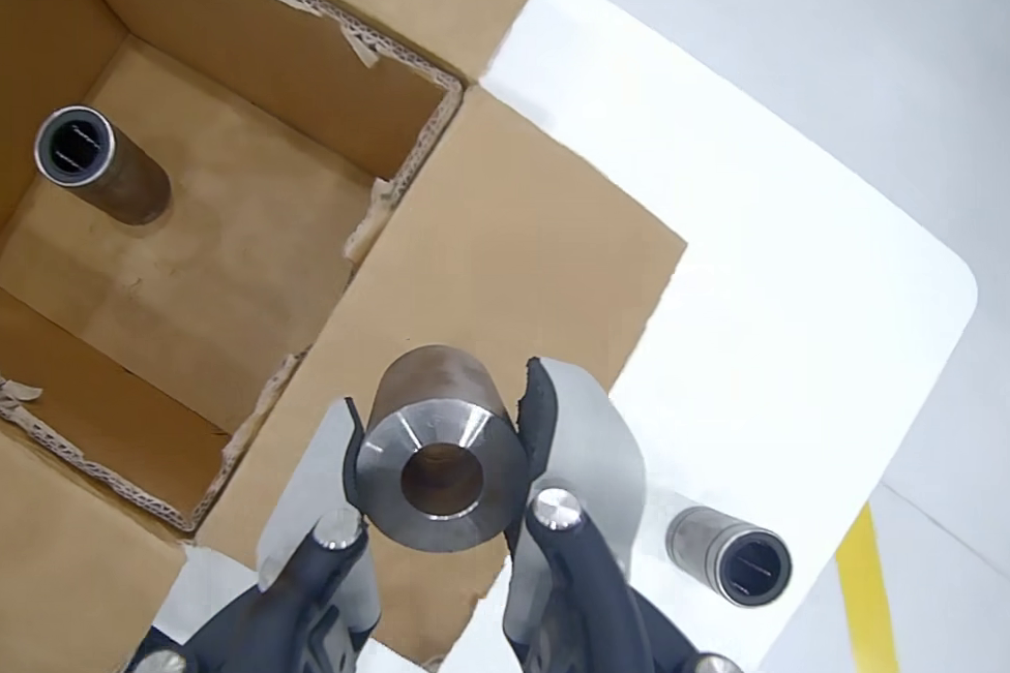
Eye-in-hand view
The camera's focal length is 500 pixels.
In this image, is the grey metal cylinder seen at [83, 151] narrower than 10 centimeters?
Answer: Yes
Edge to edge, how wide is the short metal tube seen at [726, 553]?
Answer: About 5 centimeters.
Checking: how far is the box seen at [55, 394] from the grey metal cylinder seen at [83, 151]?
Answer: Best guess: 17 centimeters.
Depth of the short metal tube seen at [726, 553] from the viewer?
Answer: Maybe 30 centimeters.
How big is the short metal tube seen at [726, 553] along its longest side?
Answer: Roughly 8 centimeters at its longest.
